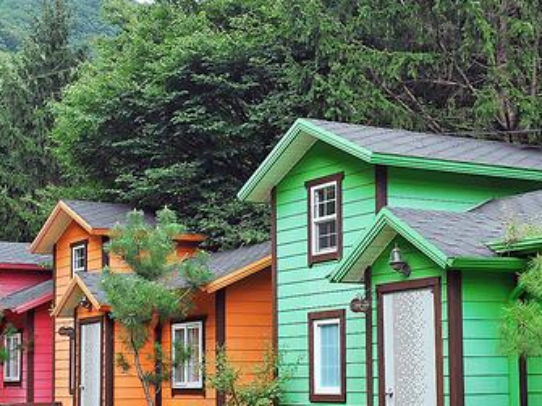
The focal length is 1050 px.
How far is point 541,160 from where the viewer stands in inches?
598

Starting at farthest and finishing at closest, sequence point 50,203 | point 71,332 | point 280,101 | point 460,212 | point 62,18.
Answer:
point 62,18, point 50,203, point 280,101, point 71,332, point 460,212

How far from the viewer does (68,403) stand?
21854mm

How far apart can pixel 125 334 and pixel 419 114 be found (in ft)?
30.3

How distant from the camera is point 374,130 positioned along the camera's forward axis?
591 inches

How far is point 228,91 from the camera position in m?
29.0

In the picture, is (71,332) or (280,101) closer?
(71,332)

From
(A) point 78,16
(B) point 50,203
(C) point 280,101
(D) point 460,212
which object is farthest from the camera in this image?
(A) point 78,16

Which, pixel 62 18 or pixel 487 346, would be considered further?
pixel 62 18

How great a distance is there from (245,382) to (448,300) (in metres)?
7.07

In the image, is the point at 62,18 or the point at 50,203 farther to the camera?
the point at 62,18

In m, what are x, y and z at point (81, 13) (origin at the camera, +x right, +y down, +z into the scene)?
(-11.41, -11.40, 64.35)

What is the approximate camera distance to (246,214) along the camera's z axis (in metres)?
27.9

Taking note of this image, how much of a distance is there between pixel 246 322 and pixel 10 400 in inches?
415

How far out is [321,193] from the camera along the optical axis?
14.8 meters

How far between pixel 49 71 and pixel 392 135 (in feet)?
107

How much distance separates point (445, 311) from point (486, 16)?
13.2 m

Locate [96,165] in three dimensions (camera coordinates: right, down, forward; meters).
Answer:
(-5.23, -1.11, 31.74)

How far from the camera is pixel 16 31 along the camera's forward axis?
204 feet

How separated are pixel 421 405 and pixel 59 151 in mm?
23365

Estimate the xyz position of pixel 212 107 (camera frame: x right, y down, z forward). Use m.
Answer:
(-1.61, -2.64, 29.32)

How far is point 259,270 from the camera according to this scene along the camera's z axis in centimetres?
1731

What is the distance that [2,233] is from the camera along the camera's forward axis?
41913mm
